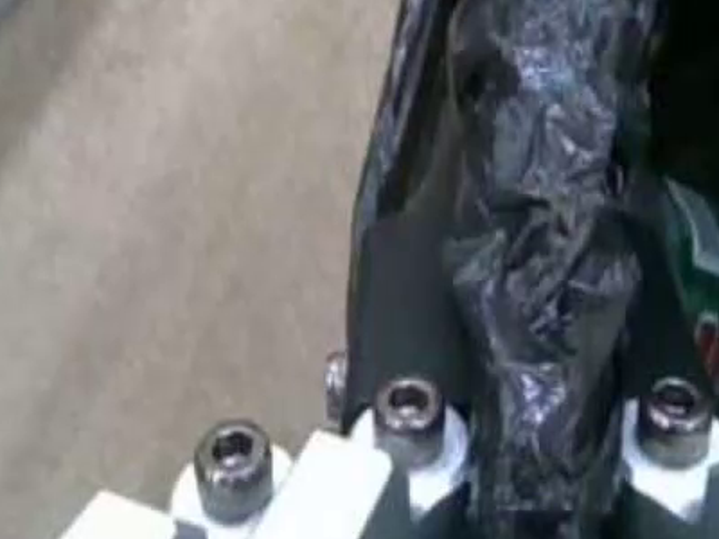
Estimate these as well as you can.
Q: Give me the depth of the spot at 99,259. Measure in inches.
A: 19 inches
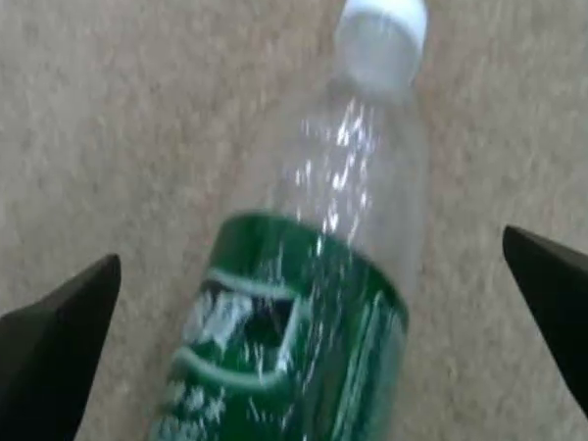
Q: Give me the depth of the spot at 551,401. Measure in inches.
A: 7 inches
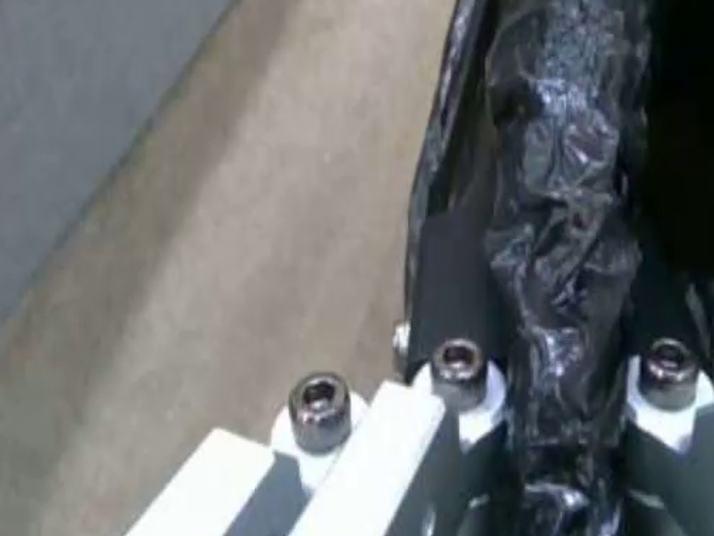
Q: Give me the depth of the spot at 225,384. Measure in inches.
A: 19 inches
